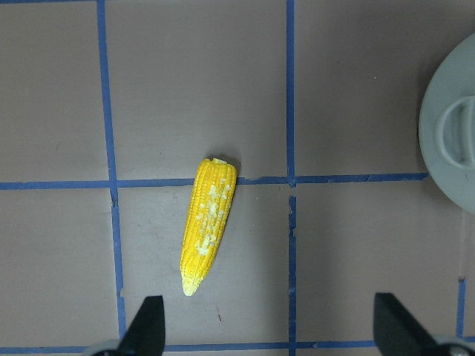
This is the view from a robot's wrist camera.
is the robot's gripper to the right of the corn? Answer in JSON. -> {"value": true}
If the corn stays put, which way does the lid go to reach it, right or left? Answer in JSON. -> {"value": "left"}
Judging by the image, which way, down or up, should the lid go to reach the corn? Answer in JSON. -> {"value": "down"}
